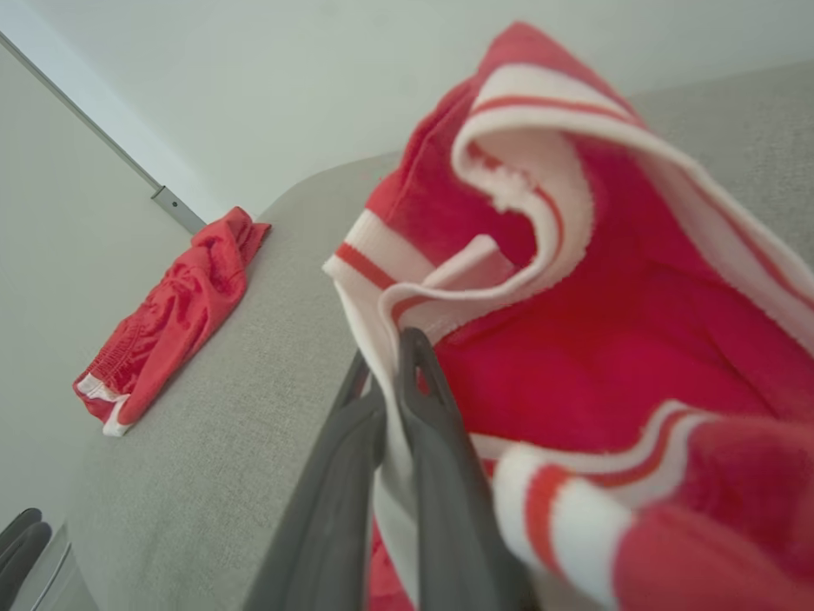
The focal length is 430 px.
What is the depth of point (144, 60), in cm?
75.6
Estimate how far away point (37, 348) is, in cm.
82.8
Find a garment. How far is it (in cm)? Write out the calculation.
Position in the image: (160, 335)
Endpoints: (92, 415), (256, 223)
Size in the image = √((256 - 92)² + (415 - 223)²) = 253 px
Actual size ≈ 25.4 cm
Depth = focal length × actual size / size in the image = 430 × 25.4 / 253 = 43.2 cm
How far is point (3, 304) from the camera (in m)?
0.788
